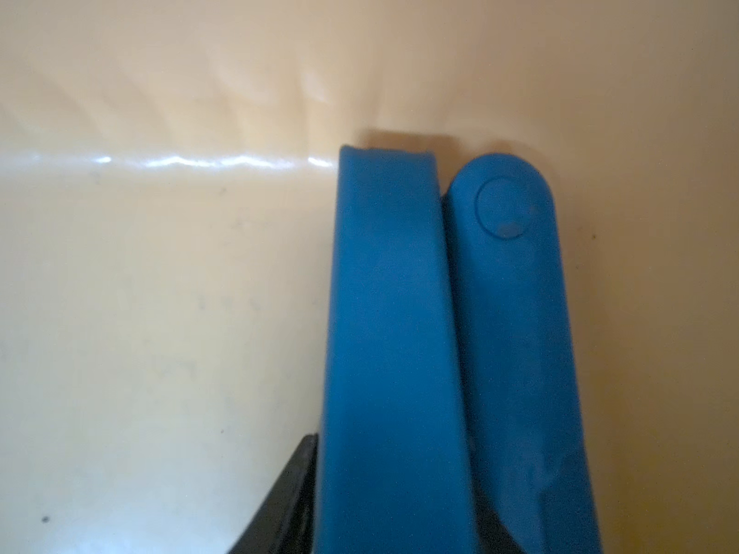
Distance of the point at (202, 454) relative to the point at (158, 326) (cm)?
3.9 centimetres

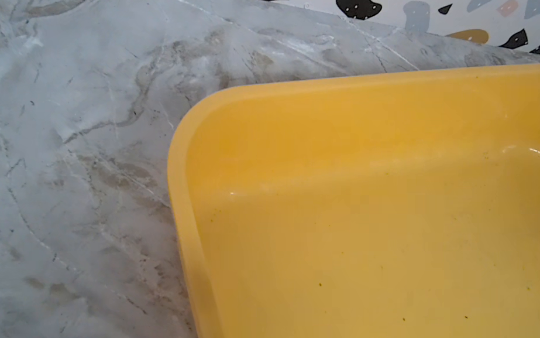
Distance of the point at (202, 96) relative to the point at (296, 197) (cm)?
9.4 centimetres

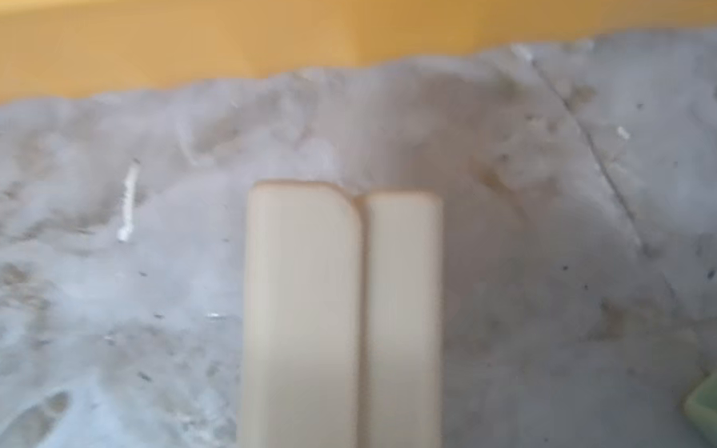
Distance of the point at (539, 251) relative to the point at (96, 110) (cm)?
11.6 centimetres

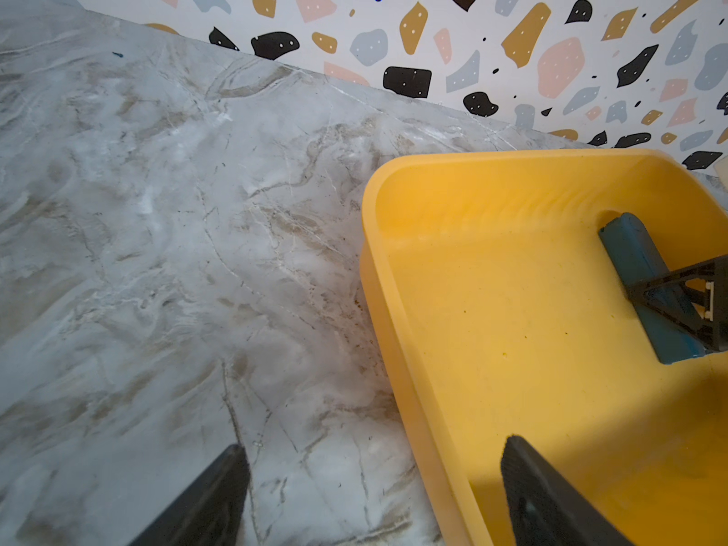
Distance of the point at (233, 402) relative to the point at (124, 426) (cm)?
5.1 centimetres

